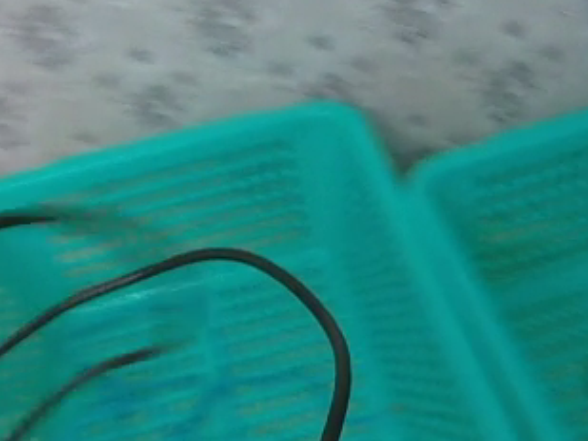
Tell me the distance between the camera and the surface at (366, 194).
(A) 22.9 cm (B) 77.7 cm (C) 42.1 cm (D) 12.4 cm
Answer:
(C) 42.1 cm
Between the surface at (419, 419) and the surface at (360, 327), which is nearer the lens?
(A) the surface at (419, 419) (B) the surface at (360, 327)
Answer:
(A) the surface at (419, 419)
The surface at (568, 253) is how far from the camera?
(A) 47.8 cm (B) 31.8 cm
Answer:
(A) 47.8 cm
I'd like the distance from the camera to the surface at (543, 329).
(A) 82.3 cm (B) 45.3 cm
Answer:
(B) 45.3 cm
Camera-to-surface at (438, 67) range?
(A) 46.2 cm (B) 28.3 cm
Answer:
(A) 46.2 cm
